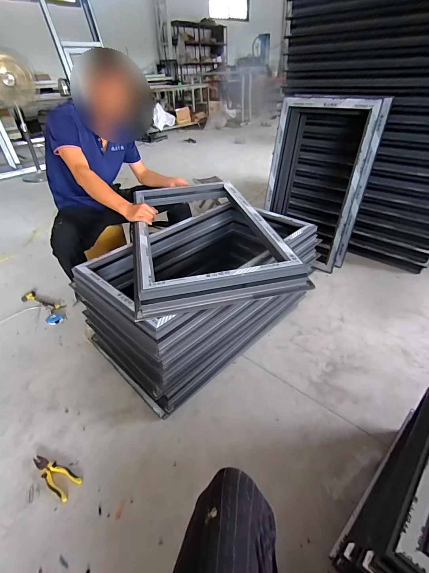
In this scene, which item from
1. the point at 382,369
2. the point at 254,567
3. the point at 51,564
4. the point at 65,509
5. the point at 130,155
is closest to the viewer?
the point at 254,567

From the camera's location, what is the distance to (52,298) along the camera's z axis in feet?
5.649

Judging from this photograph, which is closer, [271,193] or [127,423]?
[127,423]

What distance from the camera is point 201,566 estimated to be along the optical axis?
0.395 meters

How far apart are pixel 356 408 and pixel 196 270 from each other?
1.013 metres

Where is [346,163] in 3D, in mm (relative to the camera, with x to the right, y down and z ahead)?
(788, -731, 1798)

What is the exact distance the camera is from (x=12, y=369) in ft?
4.374

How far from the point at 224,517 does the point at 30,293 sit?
68.42 inches

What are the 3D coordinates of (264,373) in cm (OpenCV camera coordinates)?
(20.6, 35.3, 122.9)

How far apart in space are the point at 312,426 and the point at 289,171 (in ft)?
5.073

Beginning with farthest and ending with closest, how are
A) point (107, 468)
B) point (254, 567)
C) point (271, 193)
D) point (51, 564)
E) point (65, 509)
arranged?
point (271, 193) > point (107, 468) > point (65, 509) > point (51, 564) > point (254, 567)

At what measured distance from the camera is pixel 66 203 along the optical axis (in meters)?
1.554

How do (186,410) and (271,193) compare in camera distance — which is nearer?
(186,410)

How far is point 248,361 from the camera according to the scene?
50.14 inches

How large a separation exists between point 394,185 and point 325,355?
3.522 ft

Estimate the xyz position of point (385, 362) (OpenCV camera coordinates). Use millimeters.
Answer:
(719, 319, 1269)

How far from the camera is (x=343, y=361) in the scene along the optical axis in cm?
129.5

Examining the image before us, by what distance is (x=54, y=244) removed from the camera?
1.316 m

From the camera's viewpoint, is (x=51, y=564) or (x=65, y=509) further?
(x=65, y=509)

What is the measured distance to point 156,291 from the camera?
0.855m

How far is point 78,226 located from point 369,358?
4.618 feet

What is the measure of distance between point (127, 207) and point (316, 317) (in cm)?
103.7

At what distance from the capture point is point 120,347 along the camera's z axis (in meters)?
1.082
